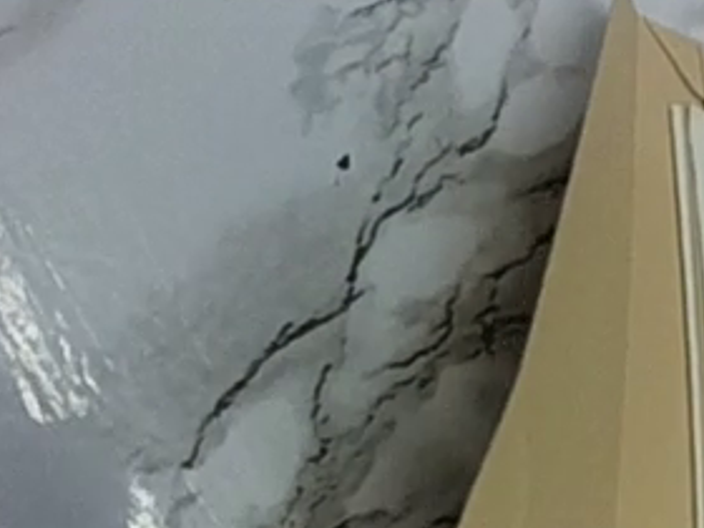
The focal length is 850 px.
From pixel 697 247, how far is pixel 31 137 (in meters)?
0.12

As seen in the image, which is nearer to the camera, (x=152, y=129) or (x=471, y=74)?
(x=152, y=129)

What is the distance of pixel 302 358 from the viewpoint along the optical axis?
12.5 cm

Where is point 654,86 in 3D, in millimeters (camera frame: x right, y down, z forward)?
(59, -36, 159)

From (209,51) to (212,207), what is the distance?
0.085 ft

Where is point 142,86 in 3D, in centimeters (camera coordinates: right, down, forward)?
(-3.3, -2.7, 12.7)

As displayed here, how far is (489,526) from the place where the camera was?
12.4cm

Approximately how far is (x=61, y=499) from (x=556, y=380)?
7.9cm

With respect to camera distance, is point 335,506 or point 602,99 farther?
point 602,99

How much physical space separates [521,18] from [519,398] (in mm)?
72

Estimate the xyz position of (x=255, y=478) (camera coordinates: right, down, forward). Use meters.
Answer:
(-0.014, 0.030, 0.118)

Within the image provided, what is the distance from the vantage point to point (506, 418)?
0.13m

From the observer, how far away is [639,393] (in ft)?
0.46

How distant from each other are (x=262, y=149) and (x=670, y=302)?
77 millimetres

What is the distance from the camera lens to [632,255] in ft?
0.48

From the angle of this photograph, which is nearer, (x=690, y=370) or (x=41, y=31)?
(x=41, y=31)

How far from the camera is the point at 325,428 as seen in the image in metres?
0.12

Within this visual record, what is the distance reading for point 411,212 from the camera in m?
0.14

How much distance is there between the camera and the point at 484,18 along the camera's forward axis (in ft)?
0.50

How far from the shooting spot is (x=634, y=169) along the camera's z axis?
151 mm

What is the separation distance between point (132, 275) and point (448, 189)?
5.3 cm
